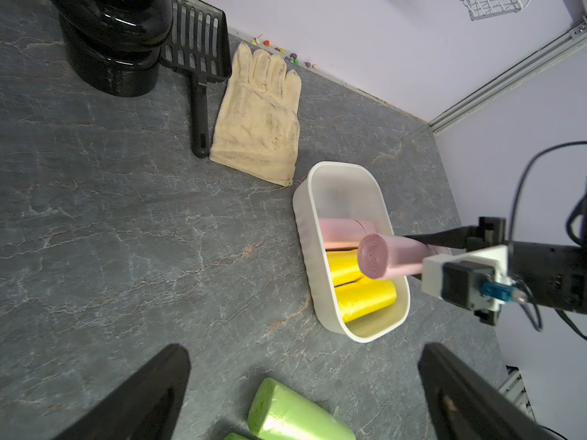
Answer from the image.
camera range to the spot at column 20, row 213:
23.0 cm
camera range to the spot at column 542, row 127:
62.1 cm
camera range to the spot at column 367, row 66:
58.2 cm
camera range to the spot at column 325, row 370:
35.1 cm
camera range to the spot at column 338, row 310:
30.9 cm
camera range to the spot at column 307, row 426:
27.4 cm
